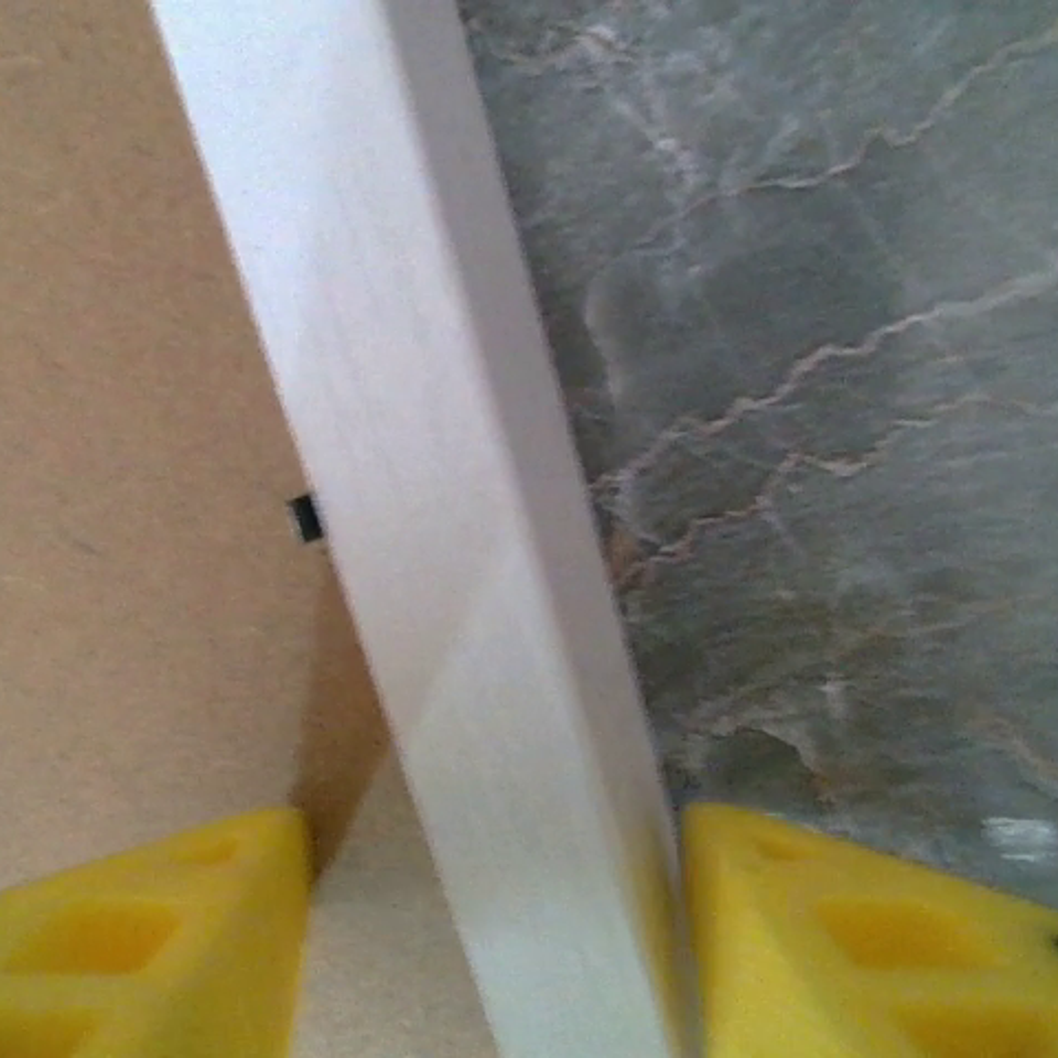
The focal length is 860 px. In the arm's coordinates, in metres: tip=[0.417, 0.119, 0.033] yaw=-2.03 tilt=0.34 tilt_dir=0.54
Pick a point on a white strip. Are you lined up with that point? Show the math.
White strip: pixel (333, 109)
Where the gripper would land: (499, 845)
Offset right in the image ≈ -0.010 m
Offset up in the image ≈ 0.072 m
Image right, in the arm's axes = (cos(yaw), sin(yaw)) = (cos(-2.03), sin(-2.03)) = (-0.443, -0.896)
Image up, in the arm's axes = (-sin(yaw), cos(yaw)) = (0.896, -0.443)
Move = offset right * image right + offset up * image up = -0.010 * (-0.443, -0.896) + 0.072 * (0.896, -0.443) = (0.069, -0.023) m
Goal = tip + move = (0.417, 0.119) + (0.069, -0.023) = (0.486, 0.096) m
Distance to move = sqrt(0.069^2 + (-0.023)^2) = 0.073 m
Lined up (within 0.02 m)? 0.073 >= 0.02, so no
